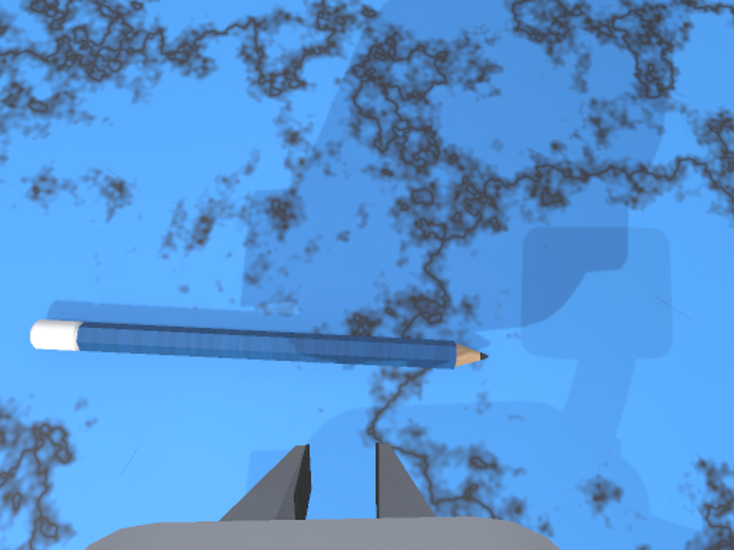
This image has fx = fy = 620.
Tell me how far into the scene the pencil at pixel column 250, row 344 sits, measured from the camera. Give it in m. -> 0.18 metres
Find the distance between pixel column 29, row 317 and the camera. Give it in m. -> 0.18 metres
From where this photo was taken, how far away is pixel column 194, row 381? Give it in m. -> 0.18 metres
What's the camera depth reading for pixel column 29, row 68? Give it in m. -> 0.20 metres
